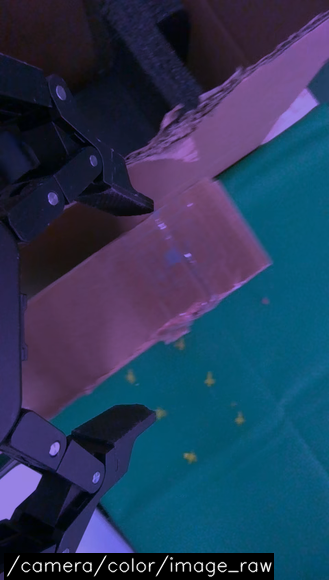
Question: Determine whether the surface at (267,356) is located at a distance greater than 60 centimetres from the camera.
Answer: no

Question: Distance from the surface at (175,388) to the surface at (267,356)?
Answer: It's about 12.5 centimetres.

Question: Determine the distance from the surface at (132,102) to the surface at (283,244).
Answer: Best guess: 25.9 centimetres.

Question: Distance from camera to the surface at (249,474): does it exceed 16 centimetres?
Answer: yes

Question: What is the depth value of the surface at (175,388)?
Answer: Roughly 38.3 centimetres from the viewpoint.

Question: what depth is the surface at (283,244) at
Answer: 37.1 centimetres.

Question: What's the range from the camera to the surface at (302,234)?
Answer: About 37.0 centimetres from the camera.

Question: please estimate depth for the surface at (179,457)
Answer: Around 38.5 centimetres.

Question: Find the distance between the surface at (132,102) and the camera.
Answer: I'd say 37.1 centimetres.

